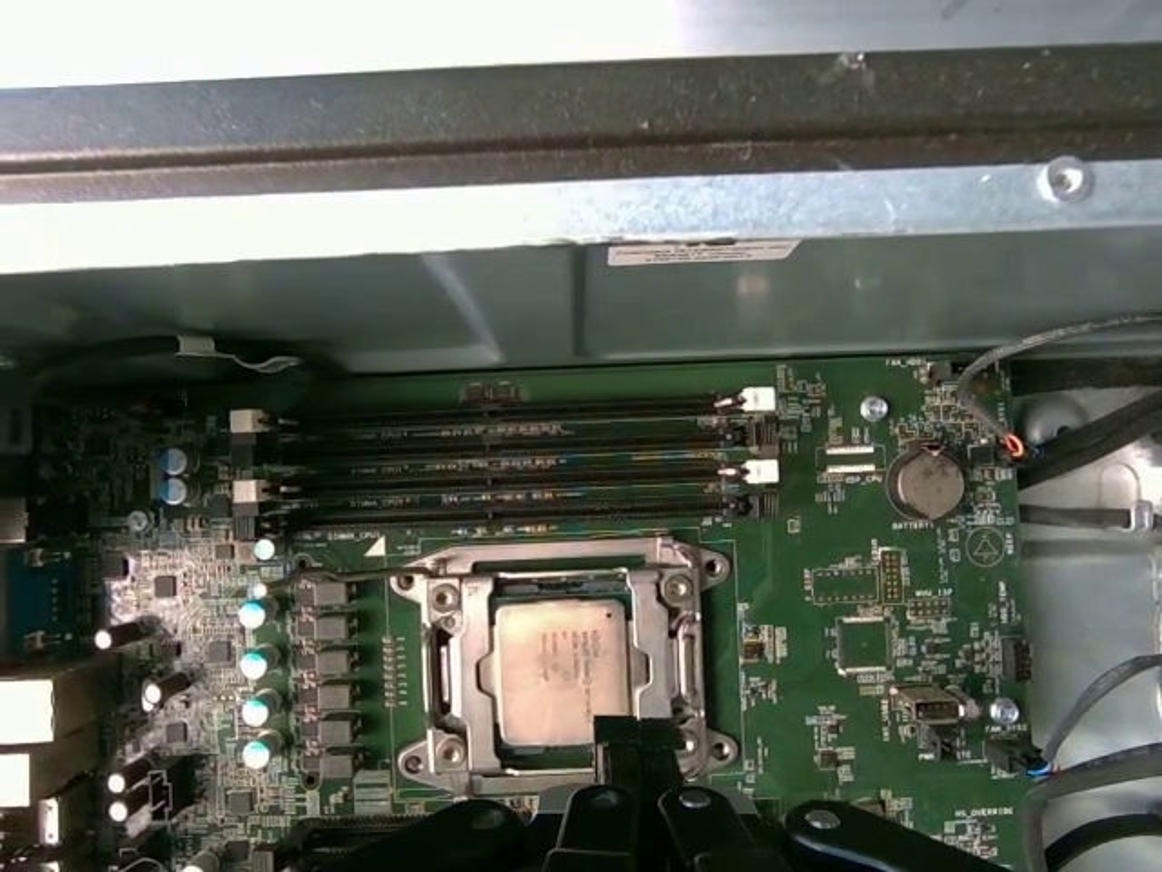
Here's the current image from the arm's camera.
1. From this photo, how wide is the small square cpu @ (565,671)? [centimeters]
4.0
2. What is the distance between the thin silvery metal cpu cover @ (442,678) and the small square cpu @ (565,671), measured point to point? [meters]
0.038
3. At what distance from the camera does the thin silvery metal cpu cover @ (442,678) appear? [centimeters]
21.5
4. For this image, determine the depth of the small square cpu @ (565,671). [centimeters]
21.1
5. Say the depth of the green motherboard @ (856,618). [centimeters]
22.0
